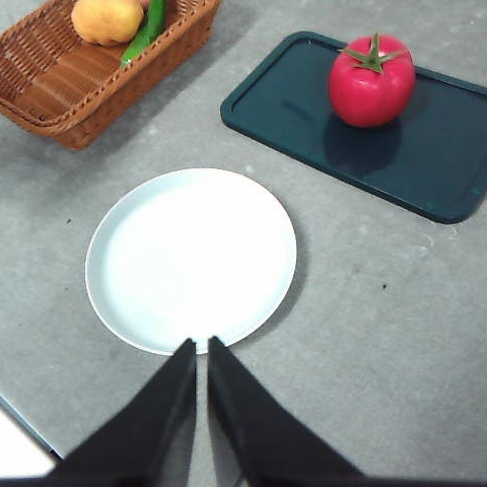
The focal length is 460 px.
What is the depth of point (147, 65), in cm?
48.1
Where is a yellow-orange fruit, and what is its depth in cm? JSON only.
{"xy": [108, 18], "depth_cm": 52.2}
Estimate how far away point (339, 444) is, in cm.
31.6
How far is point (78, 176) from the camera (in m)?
0.494
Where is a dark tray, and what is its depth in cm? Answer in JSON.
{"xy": [435, 172], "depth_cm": 40.8}
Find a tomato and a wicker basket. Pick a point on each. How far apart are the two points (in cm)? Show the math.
Tomato: at (371, 82), depth ≈ 39.9 cm
Wicker basket: at (41, 91), depth ≈ 57.0 cm
Gap across the image ≈ 35.0 cm
Depth gap = 57.0 - 39.9 = 17.1 cm
Straight-line distance = √(gap across the image² + depth gap²) = √(35.0² + 17.1²) = 39.0 cm
